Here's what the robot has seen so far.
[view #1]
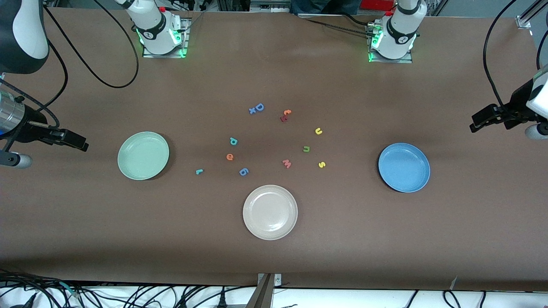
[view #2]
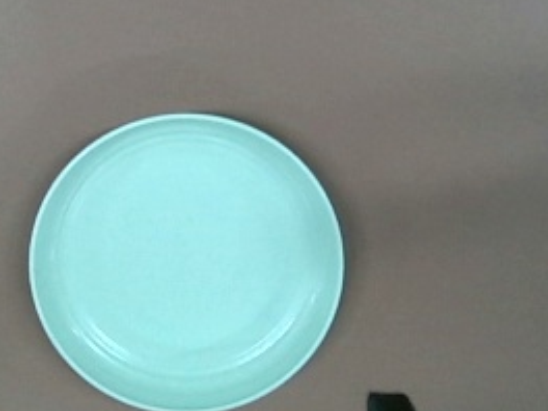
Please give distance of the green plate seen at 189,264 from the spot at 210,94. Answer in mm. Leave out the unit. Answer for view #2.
113
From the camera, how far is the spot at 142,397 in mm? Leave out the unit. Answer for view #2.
536
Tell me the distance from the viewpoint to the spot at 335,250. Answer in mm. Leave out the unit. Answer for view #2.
520
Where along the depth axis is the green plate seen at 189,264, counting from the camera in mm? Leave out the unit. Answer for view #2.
531
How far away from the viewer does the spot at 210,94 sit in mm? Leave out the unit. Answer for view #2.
508
